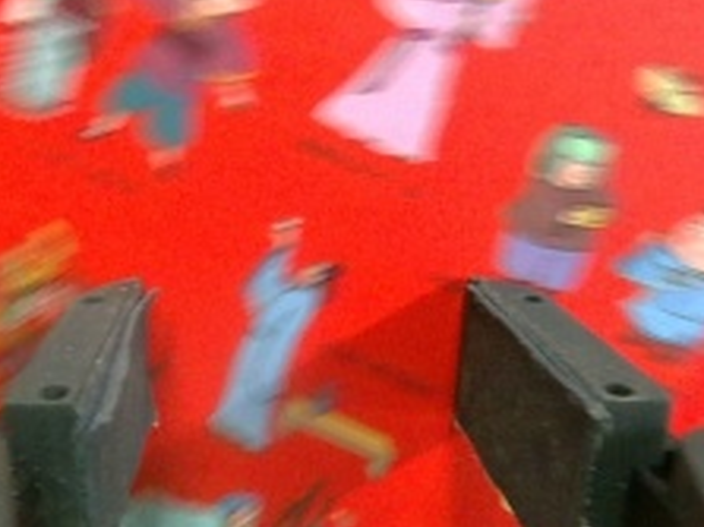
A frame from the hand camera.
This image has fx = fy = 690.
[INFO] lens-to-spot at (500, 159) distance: 124 mm
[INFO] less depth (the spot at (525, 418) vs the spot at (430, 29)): The spot at (525, 418)
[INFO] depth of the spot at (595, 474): 74 mm
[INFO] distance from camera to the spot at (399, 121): 130 mm
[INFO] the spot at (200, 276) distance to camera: 115 mm
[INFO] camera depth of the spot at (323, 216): 116 mm
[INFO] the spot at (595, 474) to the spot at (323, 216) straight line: 60 mm
